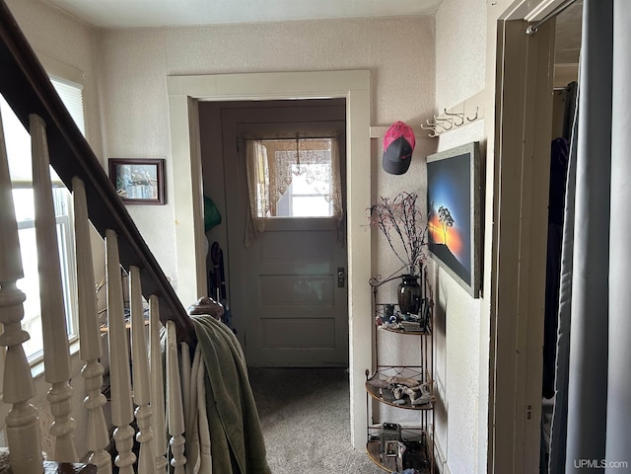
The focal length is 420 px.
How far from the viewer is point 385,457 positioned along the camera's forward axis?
91.3 inches

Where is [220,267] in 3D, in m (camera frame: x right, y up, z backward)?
(-0.76, -0.24, -3.36)

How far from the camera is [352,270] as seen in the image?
2430mm

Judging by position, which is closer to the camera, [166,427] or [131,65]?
[166,427]

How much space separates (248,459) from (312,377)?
221 cm

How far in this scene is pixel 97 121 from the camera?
2.42m

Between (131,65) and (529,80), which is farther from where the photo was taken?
(131,65)

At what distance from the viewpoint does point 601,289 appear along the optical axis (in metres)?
0.75

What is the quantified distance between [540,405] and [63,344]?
1.41 metres

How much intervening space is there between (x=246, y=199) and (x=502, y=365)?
242 centimetres

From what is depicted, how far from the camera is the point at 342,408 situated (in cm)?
295

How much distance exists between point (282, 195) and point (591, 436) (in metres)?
2.75

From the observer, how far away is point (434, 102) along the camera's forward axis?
2.28 m

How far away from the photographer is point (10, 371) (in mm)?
669

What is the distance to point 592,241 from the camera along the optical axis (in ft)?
2.50

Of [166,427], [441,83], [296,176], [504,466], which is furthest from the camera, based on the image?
[296,176]

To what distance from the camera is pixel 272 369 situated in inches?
139

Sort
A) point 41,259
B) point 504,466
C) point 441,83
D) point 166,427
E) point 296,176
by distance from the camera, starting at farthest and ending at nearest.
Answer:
point 296,176
point 441,83
point 504,466
point 166,427
point 41,259

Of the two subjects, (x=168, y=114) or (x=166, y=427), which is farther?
(x=168, y=114)

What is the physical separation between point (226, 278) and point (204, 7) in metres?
2.02

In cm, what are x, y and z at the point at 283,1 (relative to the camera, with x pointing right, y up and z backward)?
(-16, 116, -205)

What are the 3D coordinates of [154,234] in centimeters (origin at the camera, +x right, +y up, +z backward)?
(-97, 1, -252)

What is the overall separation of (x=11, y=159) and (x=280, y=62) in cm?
139
